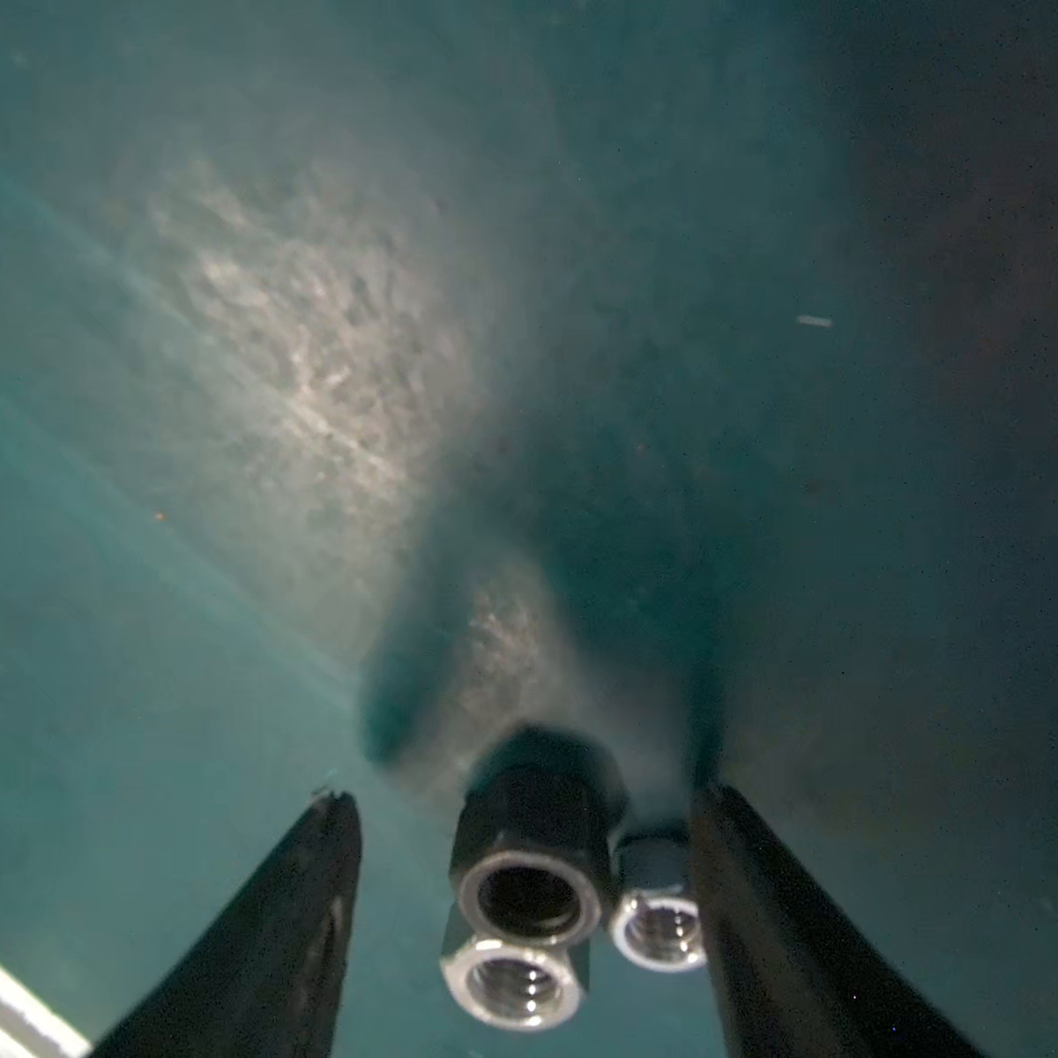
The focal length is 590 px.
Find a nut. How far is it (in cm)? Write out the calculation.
Pixel: (520, 986)
Edge pixels: (441, 956), (584, 998)
Apparent size = √((584 - 441)² + (998 - 956)²) = 149 px
True size ≈ 2.5 cm
Distance from the camera = focal length × true size / apparent size = 590 × 2.5 / 149 = 9.9 cm
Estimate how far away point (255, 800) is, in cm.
10.9
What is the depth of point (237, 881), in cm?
11.9
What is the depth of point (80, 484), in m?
0.088
